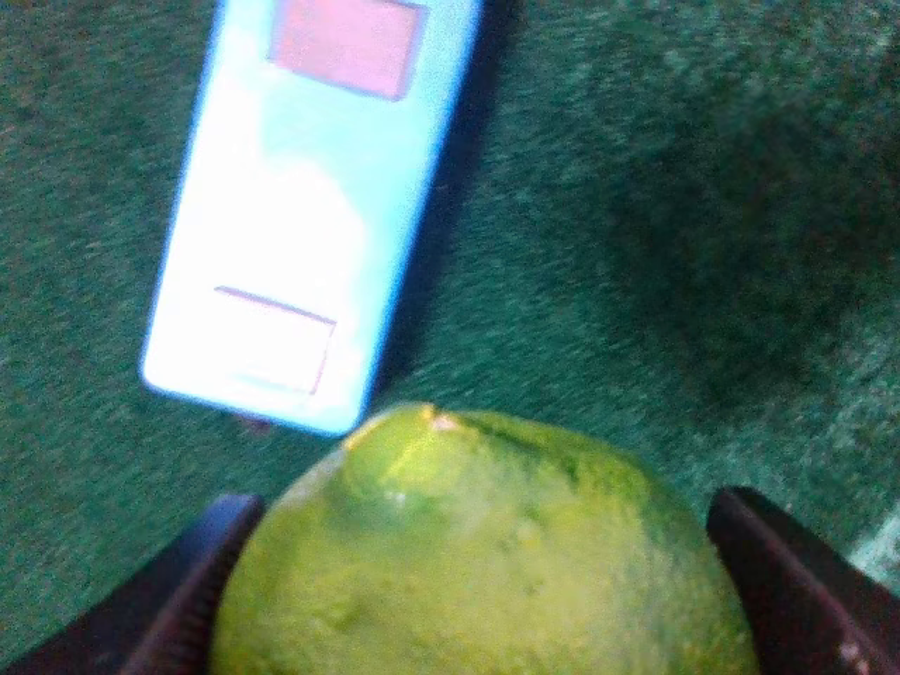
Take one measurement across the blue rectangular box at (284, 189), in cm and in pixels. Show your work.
Real size ≈ 5.5 cm
Opposite edges: (184, 165), (419, 221)
Size in pixels = sqrt((419 - 184)^2 + (221 - 165)^2) = 242 px
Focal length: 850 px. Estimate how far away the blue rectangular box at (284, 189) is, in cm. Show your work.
Depth = focal length * real size / size in pixels = 850 * 5.5 / 242 = 19.3 cm
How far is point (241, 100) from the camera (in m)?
0.191
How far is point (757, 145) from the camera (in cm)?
21.4
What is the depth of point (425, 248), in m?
0.226
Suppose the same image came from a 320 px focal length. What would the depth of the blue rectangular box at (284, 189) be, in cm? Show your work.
Depth = focal length * real size / size in pixels = 320 * 5.5 / 242 = 7.3 cm
